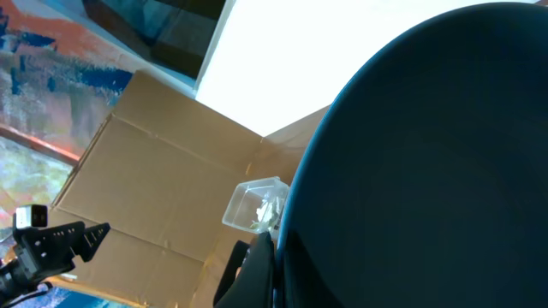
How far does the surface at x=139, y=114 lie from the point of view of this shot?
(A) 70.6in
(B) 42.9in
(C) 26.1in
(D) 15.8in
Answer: (B)
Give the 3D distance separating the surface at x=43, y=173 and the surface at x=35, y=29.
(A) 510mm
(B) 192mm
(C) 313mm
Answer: (A)
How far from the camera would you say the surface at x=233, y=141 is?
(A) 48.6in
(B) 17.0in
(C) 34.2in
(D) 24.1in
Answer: (A)
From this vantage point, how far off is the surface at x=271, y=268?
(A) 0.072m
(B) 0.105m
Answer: (A)
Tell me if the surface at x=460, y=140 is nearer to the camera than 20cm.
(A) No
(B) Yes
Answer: (B)
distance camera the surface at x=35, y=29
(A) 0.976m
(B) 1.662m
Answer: (A)
